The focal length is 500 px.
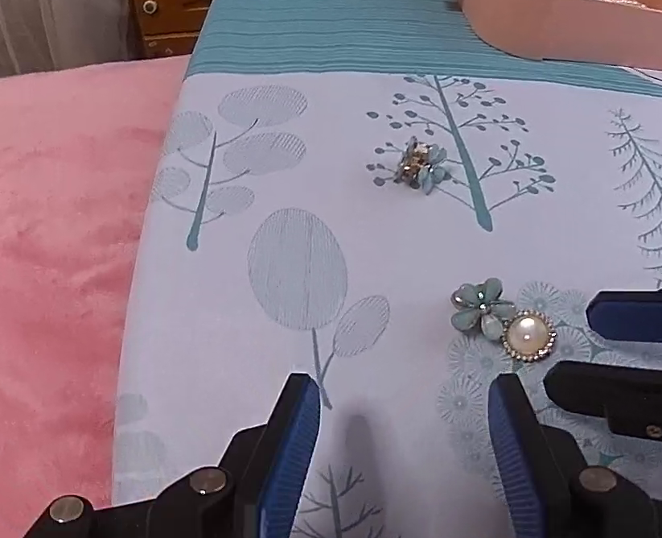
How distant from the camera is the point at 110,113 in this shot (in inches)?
19.07

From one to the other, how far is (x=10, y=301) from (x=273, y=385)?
1.034 feet

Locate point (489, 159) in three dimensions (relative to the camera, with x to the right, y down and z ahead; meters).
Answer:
(0.080, -0.056, 0.240)

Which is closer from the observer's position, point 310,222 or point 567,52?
point 310,222

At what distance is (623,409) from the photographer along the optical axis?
131 millimetres

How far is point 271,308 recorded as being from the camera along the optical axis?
194 mm

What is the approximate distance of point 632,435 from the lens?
13.1cm

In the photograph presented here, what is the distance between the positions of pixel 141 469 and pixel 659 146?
1.051 ft

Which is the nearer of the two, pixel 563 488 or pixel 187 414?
pixel 563 488

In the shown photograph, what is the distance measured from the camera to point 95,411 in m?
0.311

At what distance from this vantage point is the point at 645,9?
0.257 m

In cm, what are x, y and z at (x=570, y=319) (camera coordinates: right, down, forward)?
(9.9, 2.2, 18.8)

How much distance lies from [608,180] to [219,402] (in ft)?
0.722

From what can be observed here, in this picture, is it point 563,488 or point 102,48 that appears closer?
point 563,488

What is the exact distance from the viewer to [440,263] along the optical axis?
20.5 centimetres

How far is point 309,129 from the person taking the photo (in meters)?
0.253

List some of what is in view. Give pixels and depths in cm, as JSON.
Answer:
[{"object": "pink tray", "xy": [580, 19], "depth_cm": 26.8}, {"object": "pearl brooch", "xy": [529, 335], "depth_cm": 17.9}]

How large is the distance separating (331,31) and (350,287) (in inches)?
7.99
